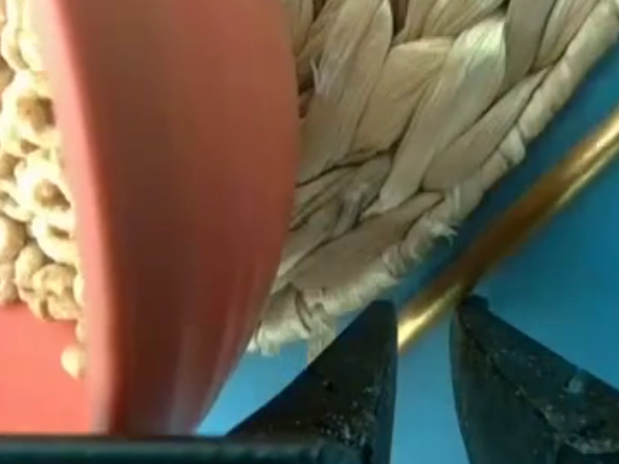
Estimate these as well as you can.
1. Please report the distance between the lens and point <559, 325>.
9.9 cm
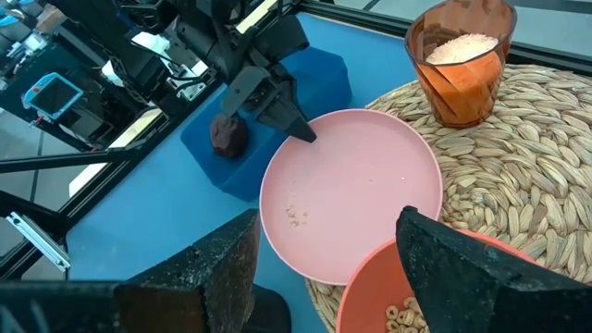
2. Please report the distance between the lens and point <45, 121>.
236.2 cm
